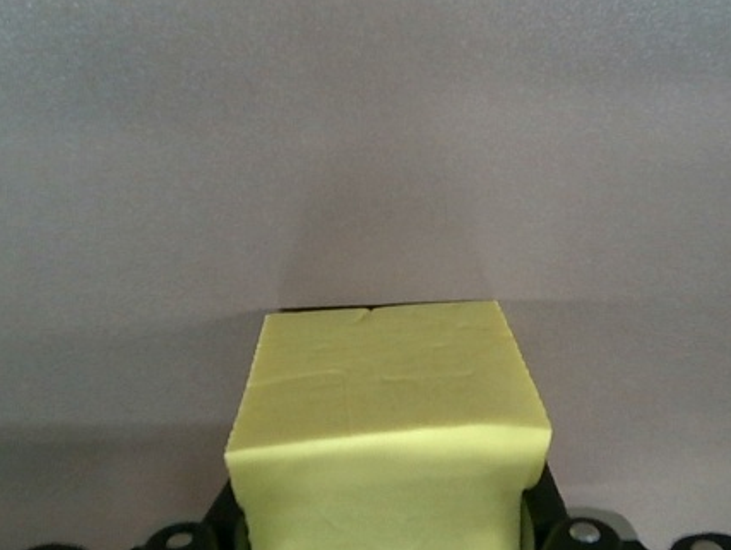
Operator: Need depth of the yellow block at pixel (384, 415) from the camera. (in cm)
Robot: 13.3 cm
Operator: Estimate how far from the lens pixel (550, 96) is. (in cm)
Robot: 15.7 cm
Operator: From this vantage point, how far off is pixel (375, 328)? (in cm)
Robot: 16.8 cm
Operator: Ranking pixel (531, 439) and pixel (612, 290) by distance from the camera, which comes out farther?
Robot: pixel (612, 290)
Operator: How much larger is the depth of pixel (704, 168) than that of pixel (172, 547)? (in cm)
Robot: 4.3 cm
